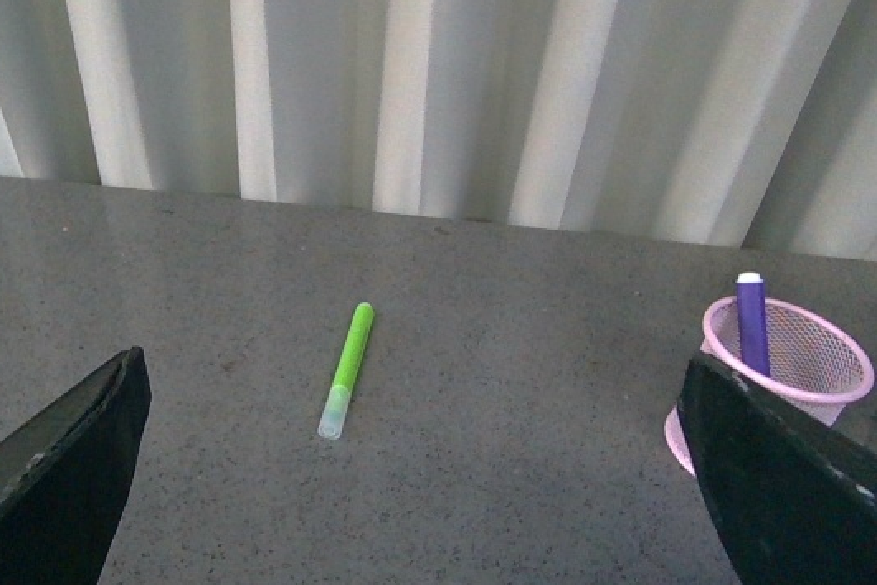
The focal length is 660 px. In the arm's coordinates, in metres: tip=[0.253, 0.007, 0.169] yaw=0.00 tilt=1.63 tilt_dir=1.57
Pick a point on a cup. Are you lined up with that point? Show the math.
Cup: at (803, 359)
Going straight down, the gripper lands: below the picture
Offset right in the picture ~ 0.293 m
Offset up in the picture ~ 0.261 m
Picture right, in the arm's axes = (cos(yaw), sin(yaw)) = (cos(0.00), sin(0.00)) = (1.000, 0.000)
Picture up, in the arm's axes = (-sin(yaw), cos(yaw)) = (0.000, 1.000)
Move = offset right * picture right + offset up * picture up = 0.293 * (1.000, 0.000) + 0.261 * (0.000, 1.000) = (0.293, 0.261) m
Goal = tip + move = (0.253, 0.007) + (0.293, 0.261) = (0.546, 0.268) m
Distance to move = sqrt(0.293**2 + 0.261**2) = 0.392 m
Lined up (within 0.02 m)? 0.392 >= 0.02, so no
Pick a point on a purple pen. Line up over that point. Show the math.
Purple pen: at (752, 324)
Going straight down, the gripper lands: below the picture
Offset right in the picture ~ 0.249 m
Offset up in the picture ~ 0.259 m
Picture right, in the arm's axes = (cos(yaw), sin(yaw)) = (cos(0.00), sin(0.00)) = (1.000, 0.000)
Picture up, in the arm's axes = (-sin(yaw), cos(yaw)) = (0.000, 1.000)
Move = offset right * picture right + offset up * picture up = 0.249 * (1.000, 0.000) + 0.259 * (0.000, 1.000) = (0.249, 0.259) m
Goal = tip + move = (0.253, 0.007) + (0.249, 0.259) = (0.502, 0.266) m
Distance to move = sqrt(0.249**2 + 0.259**2) = 0.359 m
Lined up before the move (within 0.02 m)? 0.359 >= 0.02, so no
